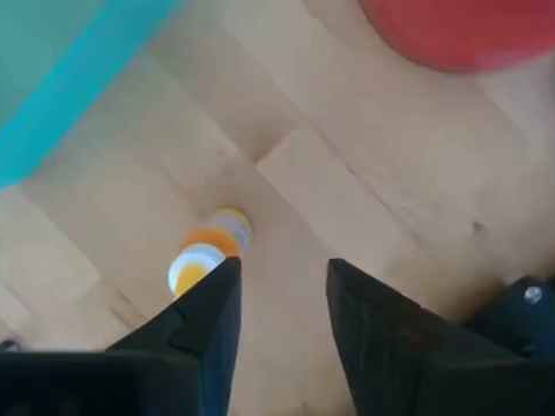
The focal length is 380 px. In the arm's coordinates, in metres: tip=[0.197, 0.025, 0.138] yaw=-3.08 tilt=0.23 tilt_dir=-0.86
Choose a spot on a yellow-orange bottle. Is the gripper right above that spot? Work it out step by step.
Yellow-orange bottle: at (207, 247)
Where the gripper would land: (299, 197)
Error right in the picture ≈ -0.041 m
Error up in the picture ≈ -0.013 m
Picture right, in the arm's axes = (cos(yaw), sin(yaw)) = (cos(-3.08), sin(-3.08)) = (-0.998, -0.062)
Picture up, in the arm's axes = (-sin(yaw), cos(yaw)) = (0.062, -0.998)
Move = error right × picture right + error up × picture up = -0.041 × (-0.998, -0.062) + (-0.013) × (0.062, -0.998) = (0.040, 0.016) m
Goal = tip + move = (0.197, 0.025) + (0.040, 0.016) = (0.237, 0.041) m
Length of the move = √(0.040² + 0.016²) = 0.043 m
Lined up (within 0.02 m)? 0.043 ≥ 0.02, so no
